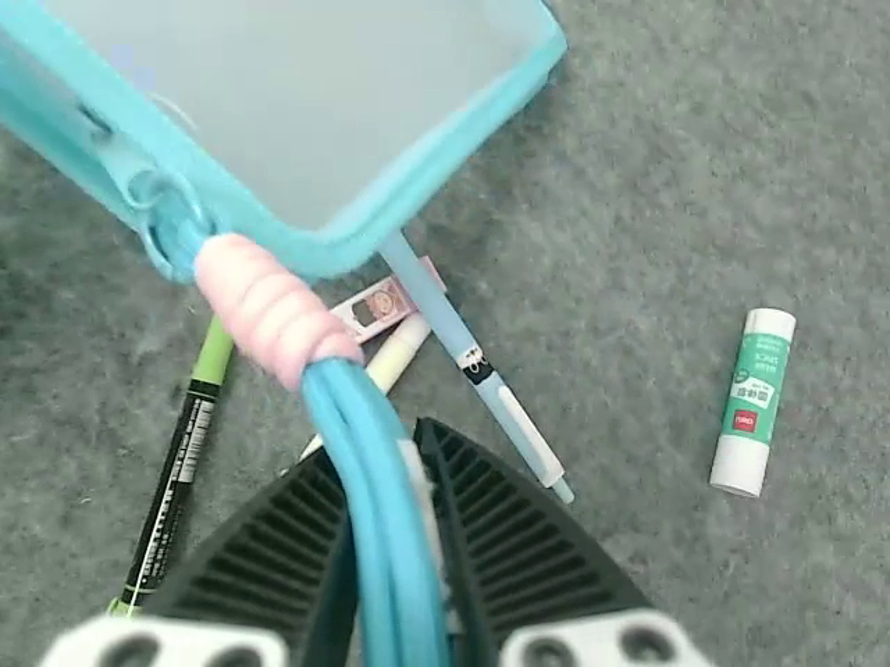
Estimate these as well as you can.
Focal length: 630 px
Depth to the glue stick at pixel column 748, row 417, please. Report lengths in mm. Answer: Maybe 264 millimetres.
